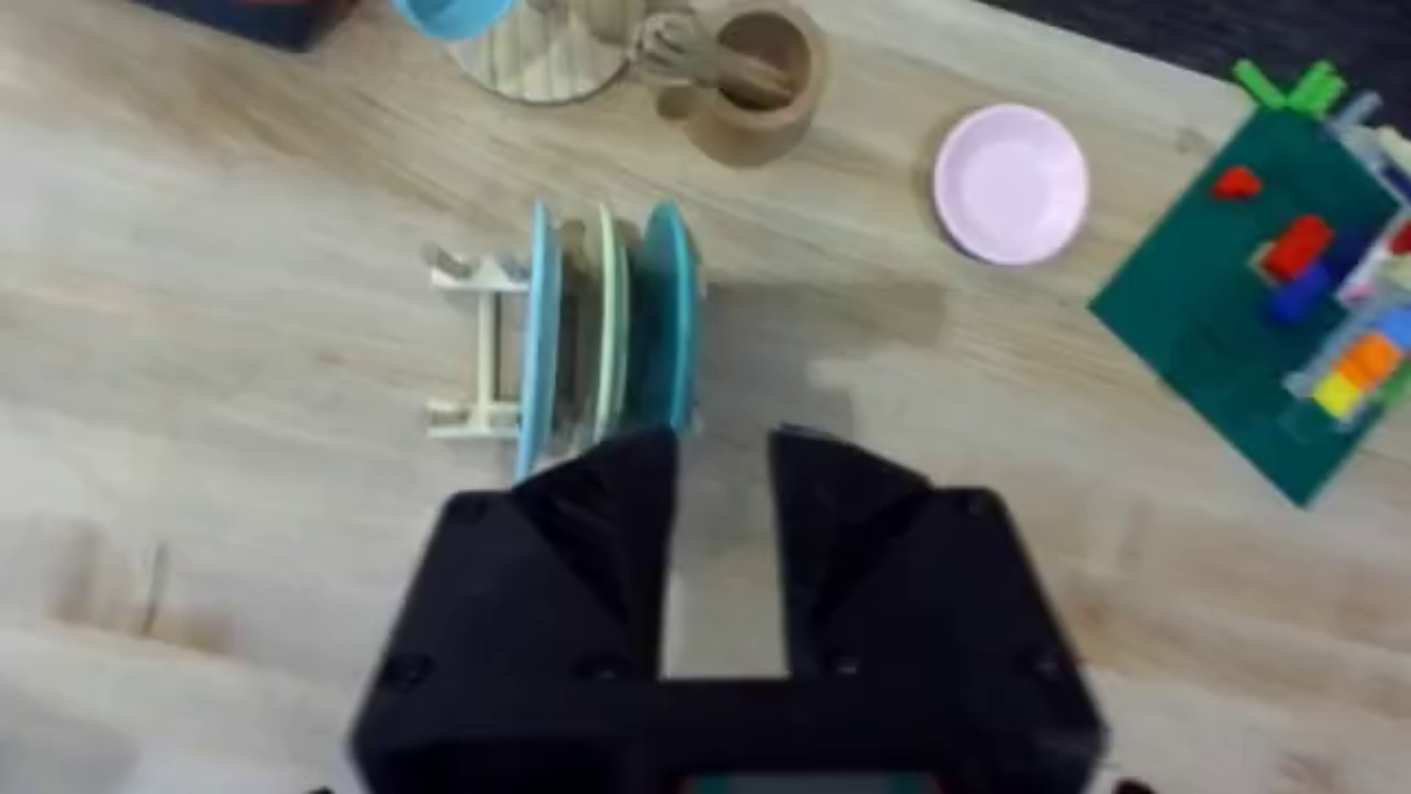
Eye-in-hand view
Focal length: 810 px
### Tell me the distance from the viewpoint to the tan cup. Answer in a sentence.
The z-distance from the camera to the tan cup is 14 inches.

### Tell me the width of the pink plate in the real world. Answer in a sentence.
The real width of the pink plate is roughly 3 inches.

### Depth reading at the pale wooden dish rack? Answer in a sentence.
The pale wooden dish rack sits 15 inches from the camera.

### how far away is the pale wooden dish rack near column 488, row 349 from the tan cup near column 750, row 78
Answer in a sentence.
In the real scene, the tan cup and the pale wooden dish rack are separated by 7 inches, point to point.

